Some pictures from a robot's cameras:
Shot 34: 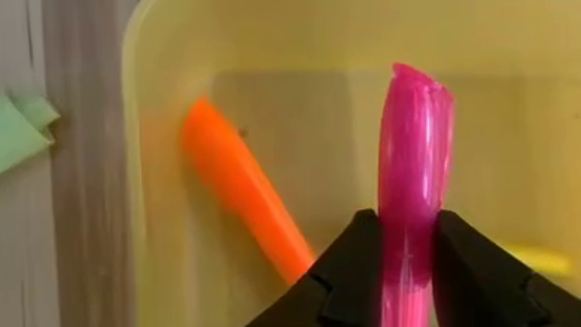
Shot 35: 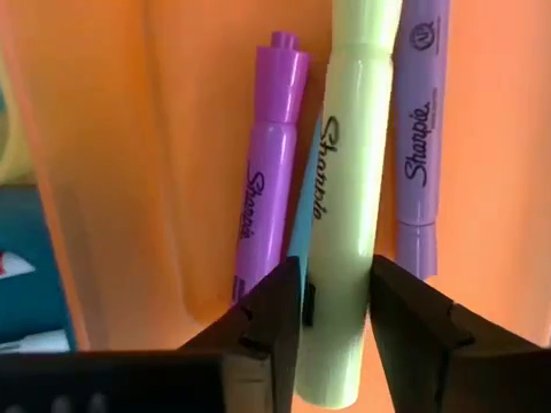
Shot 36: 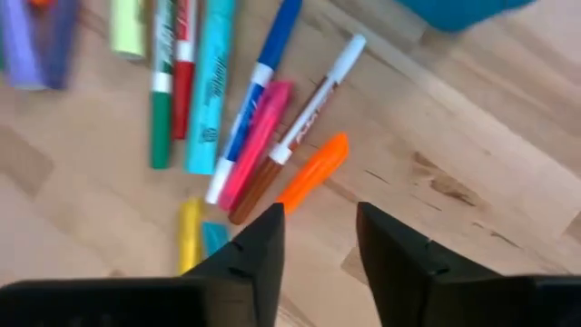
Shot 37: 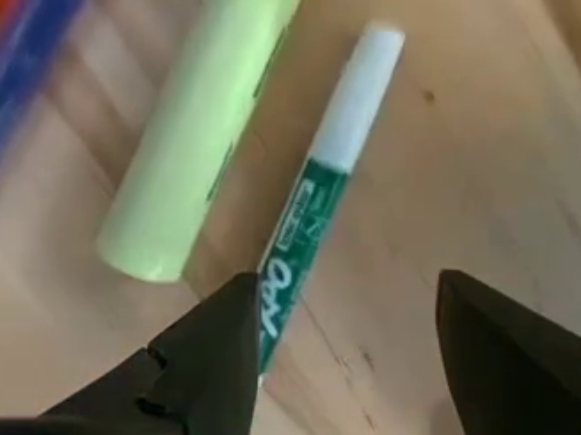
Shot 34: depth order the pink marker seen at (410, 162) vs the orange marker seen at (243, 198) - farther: orange marker
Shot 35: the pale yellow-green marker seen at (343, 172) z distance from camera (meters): 0.09
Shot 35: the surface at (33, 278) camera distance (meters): 0.16
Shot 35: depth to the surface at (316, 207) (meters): 0.10
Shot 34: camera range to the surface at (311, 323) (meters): 0.06
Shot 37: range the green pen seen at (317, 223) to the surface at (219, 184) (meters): 0.02
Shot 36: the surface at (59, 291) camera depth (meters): 0.04
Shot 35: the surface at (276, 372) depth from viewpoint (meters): 0.07
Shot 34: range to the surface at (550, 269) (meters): 0.17
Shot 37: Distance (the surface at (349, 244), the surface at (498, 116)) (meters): 0.04
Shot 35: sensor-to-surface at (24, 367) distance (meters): 0.04
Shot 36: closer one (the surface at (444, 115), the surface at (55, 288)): surface at (55, 288)
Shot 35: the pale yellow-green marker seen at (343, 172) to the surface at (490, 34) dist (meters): 0.10
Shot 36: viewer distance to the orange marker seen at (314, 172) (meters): 0.18
